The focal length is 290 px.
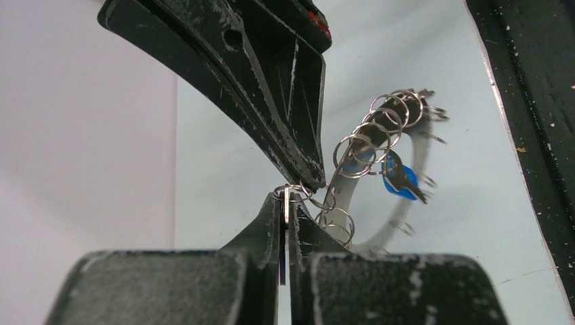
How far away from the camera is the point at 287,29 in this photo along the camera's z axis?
0.149m

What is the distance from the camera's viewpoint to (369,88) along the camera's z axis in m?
0.418

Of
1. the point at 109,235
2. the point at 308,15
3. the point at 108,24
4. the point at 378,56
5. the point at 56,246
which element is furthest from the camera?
the point at 109,235

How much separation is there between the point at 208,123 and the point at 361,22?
0.414 meters

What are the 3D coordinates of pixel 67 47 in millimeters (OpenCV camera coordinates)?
(-510, -266, 663)

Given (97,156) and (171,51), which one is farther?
(97,156)

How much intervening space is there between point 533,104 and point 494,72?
0.055 metres

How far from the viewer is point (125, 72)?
0.748 meters

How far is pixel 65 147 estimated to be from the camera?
61.0 cm

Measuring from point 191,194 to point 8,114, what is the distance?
37.8cm

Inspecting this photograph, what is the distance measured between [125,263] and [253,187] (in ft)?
1.722

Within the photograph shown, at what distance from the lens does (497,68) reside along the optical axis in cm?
31.9

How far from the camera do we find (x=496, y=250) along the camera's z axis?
28.9 cm

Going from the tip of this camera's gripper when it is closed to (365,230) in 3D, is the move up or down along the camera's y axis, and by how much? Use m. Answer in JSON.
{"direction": "down", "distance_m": 0.071}

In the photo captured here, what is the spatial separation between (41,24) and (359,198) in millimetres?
771

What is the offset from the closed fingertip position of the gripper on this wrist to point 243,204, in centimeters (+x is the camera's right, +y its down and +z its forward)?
(-8.9, 6.1, 41.9)

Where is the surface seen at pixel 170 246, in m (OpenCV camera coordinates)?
(-0.295, 0.207, 0.720)

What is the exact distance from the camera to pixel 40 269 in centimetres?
53.3

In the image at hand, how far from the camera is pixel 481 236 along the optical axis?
0.301 meters

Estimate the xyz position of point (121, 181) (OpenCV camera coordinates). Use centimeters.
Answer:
(-39.2, 4.3, 67.5)

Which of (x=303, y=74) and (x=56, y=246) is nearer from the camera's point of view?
(x=303, y=74)

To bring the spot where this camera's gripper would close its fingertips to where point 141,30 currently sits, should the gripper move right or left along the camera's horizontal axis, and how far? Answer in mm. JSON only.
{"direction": "left", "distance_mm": 63}

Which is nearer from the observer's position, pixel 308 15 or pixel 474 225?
pixel 308 15

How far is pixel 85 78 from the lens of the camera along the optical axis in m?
0.674

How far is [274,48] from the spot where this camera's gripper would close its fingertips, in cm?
8.1

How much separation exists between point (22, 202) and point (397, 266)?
0.720 meters

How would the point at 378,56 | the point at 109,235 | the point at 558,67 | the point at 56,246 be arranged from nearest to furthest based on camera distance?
the point at 558,67, the point at 378,56, the point at 56,246, the point at 109,235
